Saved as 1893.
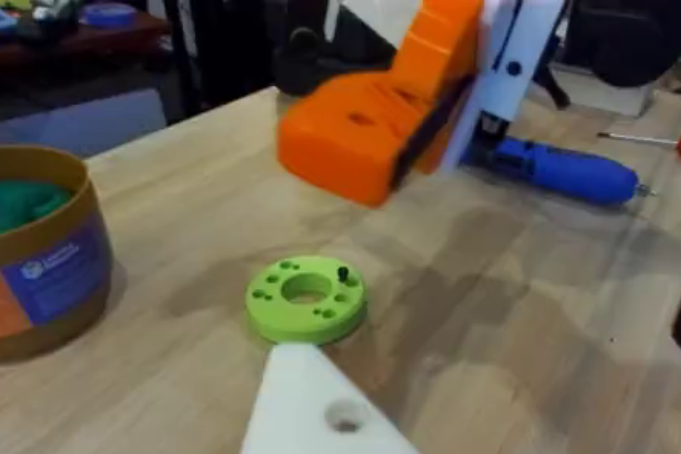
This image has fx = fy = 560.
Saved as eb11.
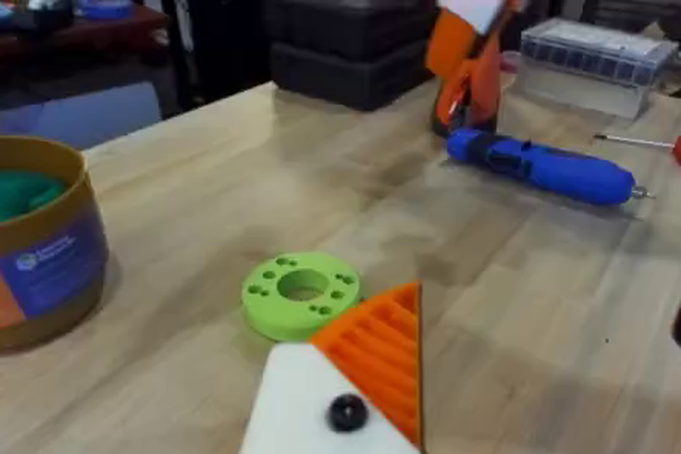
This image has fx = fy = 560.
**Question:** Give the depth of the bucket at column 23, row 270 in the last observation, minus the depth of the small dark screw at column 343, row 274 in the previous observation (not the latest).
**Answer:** -8.5 centimetres

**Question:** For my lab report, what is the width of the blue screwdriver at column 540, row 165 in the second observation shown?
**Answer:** 4.3 centimetres

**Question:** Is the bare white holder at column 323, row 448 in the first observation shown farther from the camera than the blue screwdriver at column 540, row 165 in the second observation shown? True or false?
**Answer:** False

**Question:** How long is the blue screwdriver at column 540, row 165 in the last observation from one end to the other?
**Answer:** 20.7 centimetres

